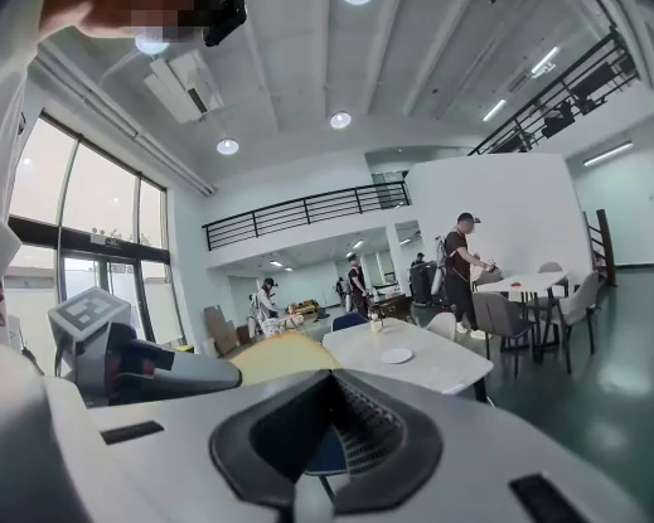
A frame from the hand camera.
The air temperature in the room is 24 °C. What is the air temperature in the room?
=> It is 24 °C.
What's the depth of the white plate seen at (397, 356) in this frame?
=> About 2.7 feet.
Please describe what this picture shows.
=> The picture shows a wide-angle view of a spacious, high-ceilinged white room with tables, chairs, large windows, an upper level with railings and several people standing and working.
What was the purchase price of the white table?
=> The photo does not reveal what the table cost.
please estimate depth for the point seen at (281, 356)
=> Around 0.6 feet.
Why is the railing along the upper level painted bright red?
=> The railing is black, not red.
